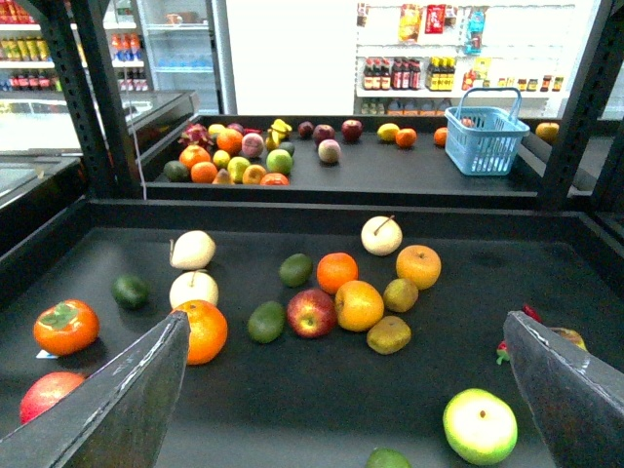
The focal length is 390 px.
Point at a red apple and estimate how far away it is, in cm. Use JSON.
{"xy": [310, 311], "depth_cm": 63.1}
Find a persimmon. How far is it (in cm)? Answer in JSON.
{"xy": [65, 326], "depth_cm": 59.5}
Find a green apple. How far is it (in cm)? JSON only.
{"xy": [481, 426], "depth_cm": 46.7}
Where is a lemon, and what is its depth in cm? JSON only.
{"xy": [387, 132], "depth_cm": 156.6}
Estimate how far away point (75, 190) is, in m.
0.981
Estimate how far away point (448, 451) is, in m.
0.487
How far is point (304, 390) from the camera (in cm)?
57.0
